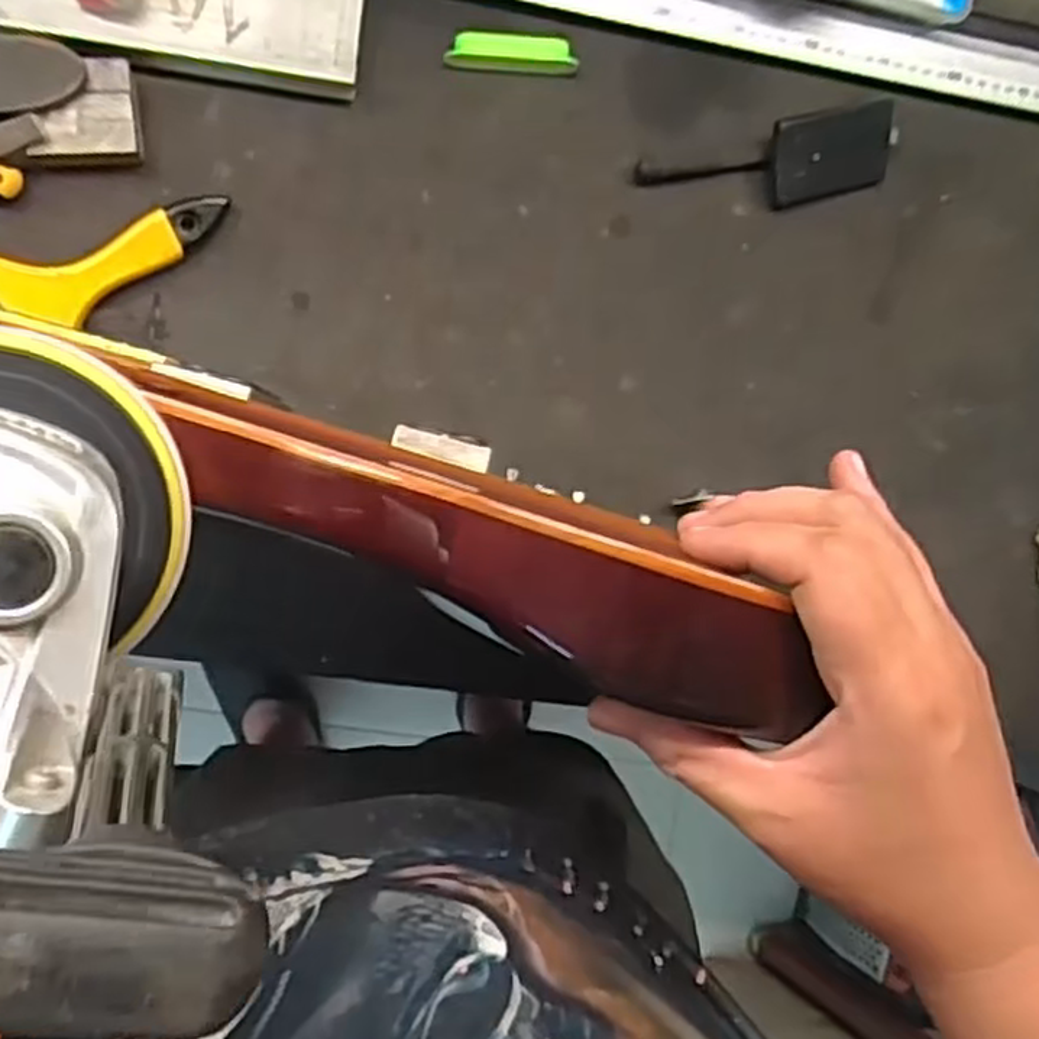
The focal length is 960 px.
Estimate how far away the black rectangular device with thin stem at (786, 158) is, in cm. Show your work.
Endpoints: (634, 184), (894, 116)
Real size ≈ 17.0 cm
Size in the image = sqrt((894 - 634)^2 + (184 - 116)^2) = 269 px
Distance = focal length * real size / size in the image = 960 * 17.0 / 269 = 60.7 cm
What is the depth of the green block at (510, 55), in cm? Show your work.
Endpoints: (445, 51), (578, 61)
Real size ≈ 8.2 cm
Size in the image = sqrt((578 - 445)^2 + (61 - 51)^2) = 133 px
Distance = focal length * real size / size in the image = 960 * 8.2 / 133 = 59.2 cm
